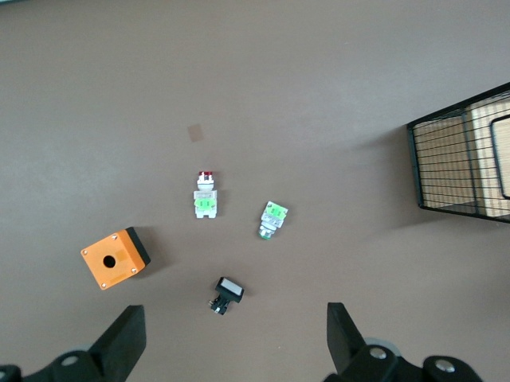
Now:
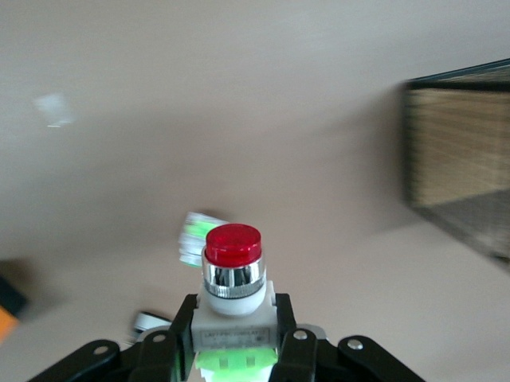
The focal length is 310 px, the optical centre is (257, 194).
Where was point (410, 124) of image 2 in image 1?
[415, 150]
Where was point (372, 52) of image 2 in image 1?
[385, 105]
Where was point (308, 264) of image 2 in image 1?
[347, 251]
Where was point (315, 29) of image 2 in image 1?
[350, 92]
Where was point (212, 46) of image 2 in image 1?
[289, 100]
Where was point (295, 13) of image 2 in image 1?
[337, 84]
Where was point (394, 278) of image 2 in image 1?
[416, 271]
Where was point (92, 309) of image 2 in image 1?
[188, 273]
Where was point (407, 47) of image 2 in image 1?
[408, 103]
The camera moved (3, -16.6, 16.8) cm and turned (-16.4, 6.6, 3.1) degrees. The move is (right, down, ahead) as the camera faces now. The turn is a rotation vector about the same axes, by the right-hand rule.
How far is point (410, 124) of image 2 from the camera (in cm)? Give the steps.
Same point in image 1: (415, 150)
Lens distortion: small
Corrected for the turn = (415, 150) rotated by (16.4, -6.6, -3.1) degrees = (379, 50)
Disparity in y = 50 - 124 = -74 px
Pixels from centre = 50 - 194 = -144 px
Depth = (focal length * move down - pixels from centre * move ahead) / disparity = (310 * (-16.6) - (-144) * 16.8) / (-74) = (-5146 - (-2419.2)) / (-74) = -2726.8 / (-74) = 36.8 cm
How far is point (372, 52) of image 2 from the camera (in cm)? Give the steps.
Same point in image 1: (385, 105)
Lens distortion: small
Corrected for the turn = (385, 105) rotated by (16.4, -6.6, -3.1) degrees = (351, -3)
Disparity in y = -3 - 52 = -55 px
Pixels from centre = -3 - 194 = -197 px
Depth = (focal length * move down - pixels from centre * move ahead) / disparity = (310 * (-16.6) - (-197) * 16.8) / (-55) = (-5146 - (-3309.6)) / (-55) = -1836.4 / (-55) = 33.4 cm
